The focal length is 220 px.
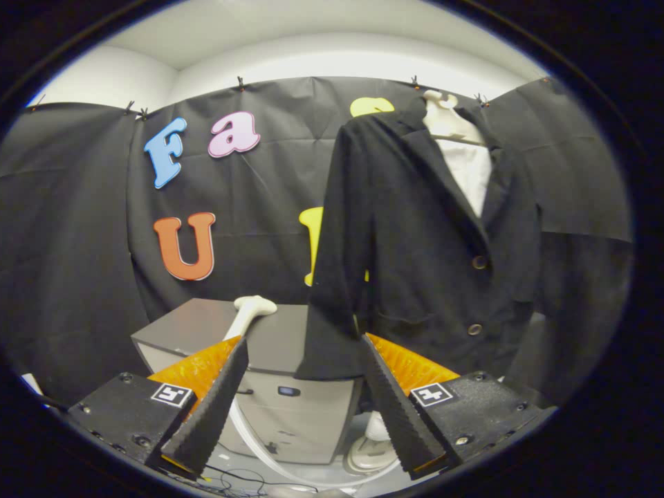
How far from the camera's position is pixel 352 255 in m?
0.34

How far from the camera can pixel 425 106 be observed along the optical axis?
317 millimetres

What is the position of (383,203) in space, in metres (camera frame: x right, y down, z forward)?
(0.073, -0.073, 0.301)

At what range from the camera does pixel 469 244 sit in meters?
0.28

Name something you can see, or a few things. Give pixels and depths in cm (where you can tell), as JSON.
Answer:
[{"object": "mannequin stand", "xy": [373, 449]}, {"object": "pale mannequin form", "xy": [446, 117], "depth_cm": 31.2}, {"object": "white shirt", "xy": [470, 172], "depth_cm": 30.1}, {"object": "black jacket", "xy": [425, 256], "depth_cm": 28.6}, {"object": "grey cabinet", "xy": [273, 387], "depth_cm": 31.1}]

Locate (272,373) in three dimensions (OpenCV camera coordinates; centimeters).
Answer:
(-9.2, 23.6, 30.3)

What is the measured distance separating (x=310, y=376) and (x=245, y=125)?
875 mm

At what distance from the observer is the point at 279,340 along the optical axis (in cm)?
40.2

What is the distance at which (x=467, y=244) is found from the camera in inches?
11.24

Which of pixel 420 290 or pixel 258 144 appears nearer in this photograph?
pixel 420 290

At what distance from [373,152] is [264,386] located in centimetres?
48.3

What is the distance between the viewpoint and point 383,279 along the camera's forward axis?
305mm

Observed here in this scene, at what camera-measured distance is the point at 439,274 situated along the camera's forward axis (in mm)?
286

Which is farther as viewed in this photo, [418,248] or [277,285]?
[277,285]

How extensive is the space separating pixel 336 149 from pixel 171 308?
878 mm

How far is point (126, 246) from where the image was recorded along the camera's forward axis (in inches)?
24.05

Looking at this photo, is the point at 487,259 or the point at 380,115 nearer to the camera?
the point at 487,259

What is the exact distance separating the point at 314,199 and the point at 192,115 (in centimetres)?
67.9
